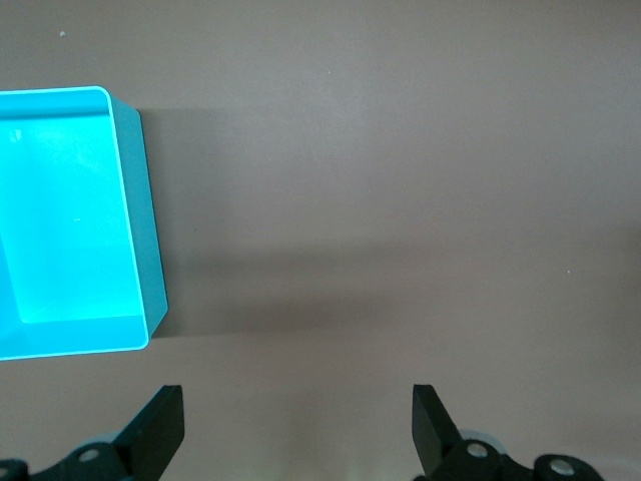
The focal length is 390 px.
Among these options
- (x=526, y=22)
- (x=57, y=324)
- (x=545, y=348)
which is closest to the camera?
(x=526, y=22)

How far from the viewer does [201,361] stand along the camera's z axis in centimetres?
61.0

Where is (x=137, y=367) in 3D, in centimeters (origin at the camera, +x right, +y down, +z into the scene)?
(-29.3, 19.3, 60.8)

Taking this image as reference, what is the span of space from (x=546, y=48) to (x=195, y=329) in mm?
650

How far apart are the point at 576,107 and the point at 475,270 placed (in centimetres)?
27.2

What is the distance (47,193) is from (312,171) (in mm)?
381

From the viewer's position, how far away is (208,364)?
0.61 metres

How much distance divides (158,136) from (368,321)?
16.08 inches

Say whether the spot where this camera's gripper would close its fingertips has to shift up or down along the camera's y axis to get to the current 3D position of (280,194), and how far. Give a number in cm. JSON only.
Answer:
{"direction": "up", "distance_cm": 13.4}

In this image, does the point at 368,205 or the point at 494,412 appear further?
the point at 494,412

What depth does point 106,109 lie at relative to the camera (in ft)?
1.71

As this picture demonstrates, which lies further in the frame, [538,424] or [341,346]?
[538,424]

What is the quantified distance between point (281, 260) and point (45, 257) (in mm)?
349

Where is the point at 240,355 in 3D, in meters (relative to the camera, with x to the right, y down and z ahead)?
(-0.130, 0.174, 0.610)

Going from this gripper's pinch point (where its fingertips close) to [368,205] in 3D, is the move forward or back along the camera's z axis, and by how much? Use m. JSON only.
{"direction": "forward", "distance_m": 0.405}

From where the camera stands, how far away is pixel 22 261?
56.8cm

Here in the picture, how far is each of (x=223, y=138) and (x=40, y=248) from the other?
31.7cm

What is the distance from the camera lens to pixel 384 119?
1.789 feet

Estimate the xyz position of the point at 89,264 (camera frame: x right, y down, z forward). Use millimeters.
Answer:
(-349, 29, 575)

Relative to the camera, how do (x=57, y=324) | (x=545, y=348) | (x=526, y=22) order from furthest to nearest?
(x=545, y=348)
(x=57, y=324)
(x=526, y=22)

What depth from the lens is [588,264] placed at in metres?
0.60

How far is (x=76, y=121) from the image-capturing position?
1.749ft

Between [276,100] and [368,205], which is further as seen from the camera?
[368,205]

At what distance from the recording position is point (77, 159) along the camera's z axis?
0.54m

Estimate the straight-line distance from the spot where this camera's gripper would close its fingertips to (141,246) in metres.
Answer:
0.41

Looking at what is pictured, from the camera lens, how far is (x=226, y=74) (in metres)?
0.53

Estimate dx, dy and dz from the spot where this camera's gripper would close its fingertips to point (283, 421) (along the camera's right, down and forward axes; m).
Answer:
(-0.055, 0.228, 0.473)
